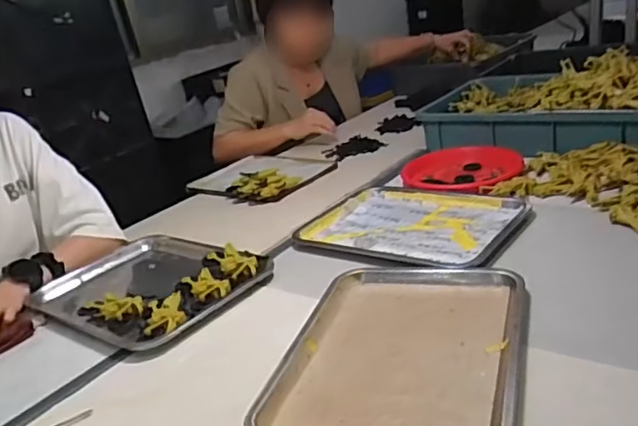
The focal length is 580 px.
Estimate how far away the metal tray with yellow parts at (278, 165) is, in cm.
133.4
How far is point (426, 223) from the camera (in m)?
0.977
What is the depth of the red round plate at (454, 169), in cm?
115.2
